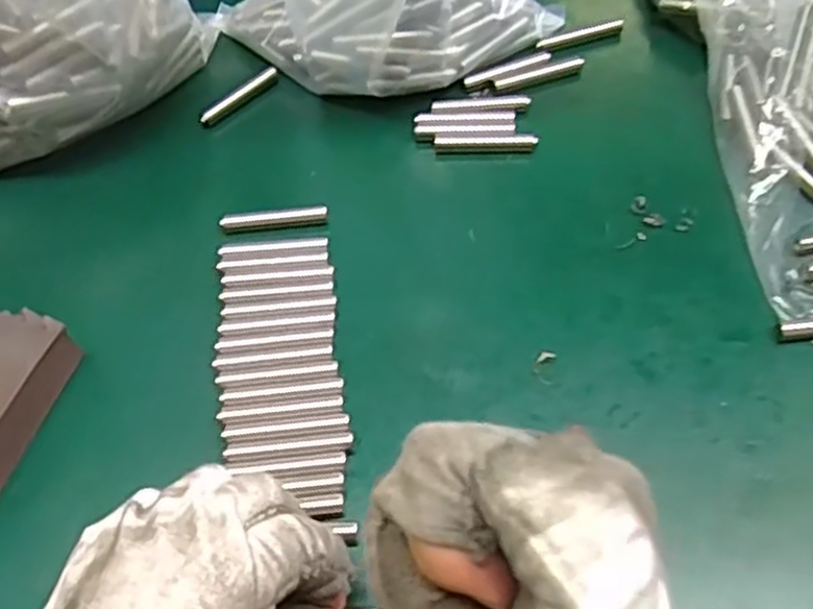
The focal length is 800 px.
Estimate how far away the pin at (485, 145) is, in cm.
38.1
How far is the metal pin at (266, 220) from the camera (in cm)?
35.9
